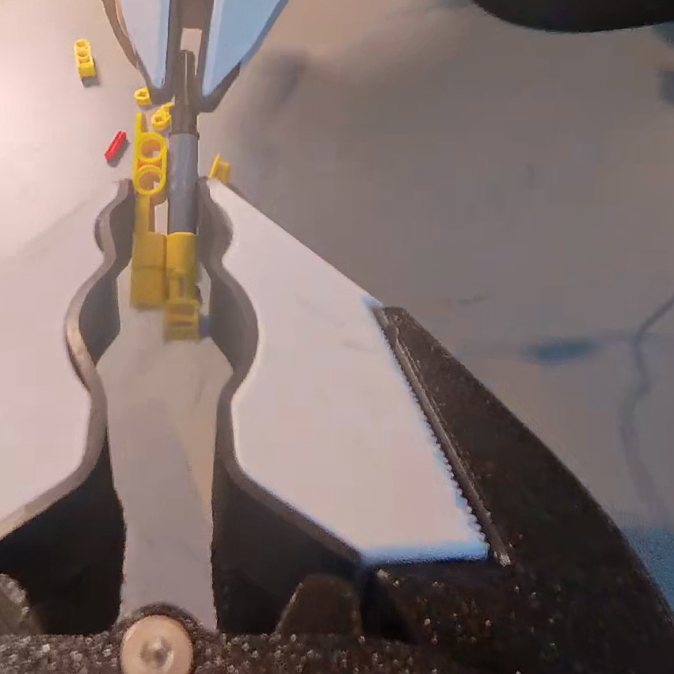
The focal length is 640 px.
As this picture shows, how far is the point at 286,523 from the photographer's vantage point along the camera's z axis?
7.2cm

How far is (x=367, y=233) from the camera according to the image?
25.2cm

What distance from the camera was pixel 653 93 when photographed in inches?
12.17

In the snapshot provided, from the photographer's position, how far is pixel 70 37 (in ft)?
0.953

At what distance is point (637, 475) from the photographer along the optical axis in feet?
0.722

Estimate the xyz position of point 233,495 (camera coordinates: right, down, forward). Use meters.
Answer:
(-0.013, 0.017, 0.075)

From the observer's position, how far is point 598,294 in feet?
0.824

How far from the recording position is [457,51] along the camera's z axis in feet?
1.024

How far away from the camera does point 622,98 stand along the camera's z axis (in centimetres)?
30.5

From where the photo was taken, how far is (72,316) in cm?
8.7

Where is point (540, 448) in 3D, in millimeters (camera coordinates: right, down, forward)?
(22, 12, 86)
